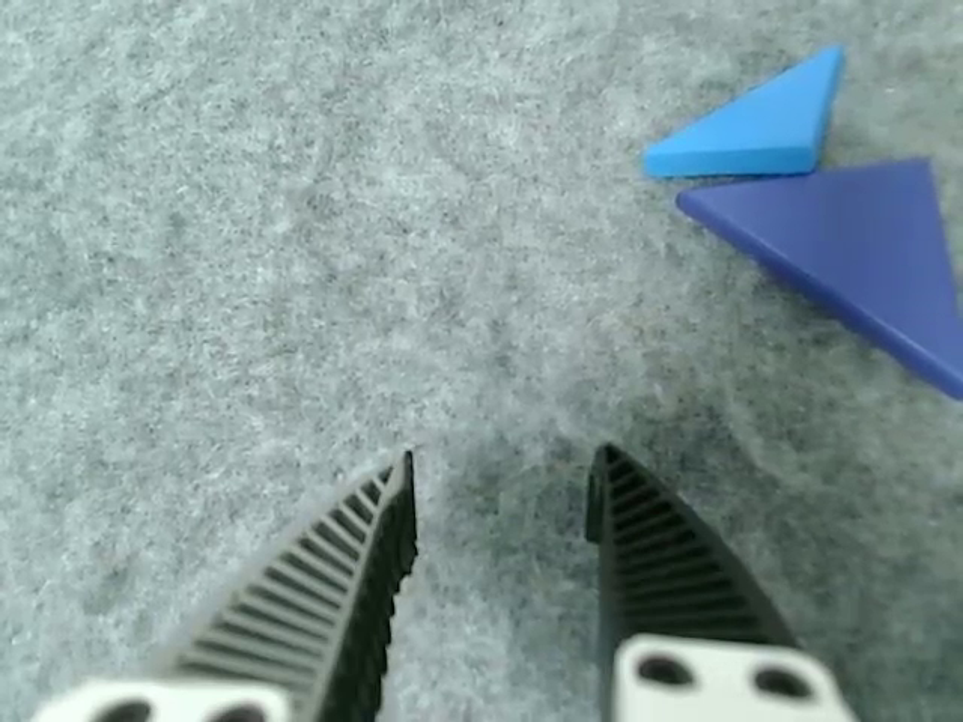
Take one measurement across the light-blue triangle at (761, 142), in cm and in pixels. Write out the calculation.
Real size ≈ 1.7 cm
Edge pixels: (737, 99), (779, 174)
Apparent size = √((779 − 737)² + (174 − 99)²) = 86 px
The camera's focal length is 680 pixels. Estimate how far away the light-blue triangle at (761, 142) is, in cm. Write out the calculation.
Distance = focal length × real size / apparent size = 680 × 1.7 / 86 = 13.4 cm
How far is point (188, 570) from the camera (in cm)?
15.8
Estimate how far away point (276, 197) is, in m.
0.16
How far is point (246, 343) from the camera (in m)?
0.16
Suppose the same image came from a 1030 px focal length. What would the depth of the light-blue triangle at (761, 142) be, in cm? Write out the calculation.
Distance = focal length × real size / apparent size = 1030 × 1.7 / 86 = 20.4 cm
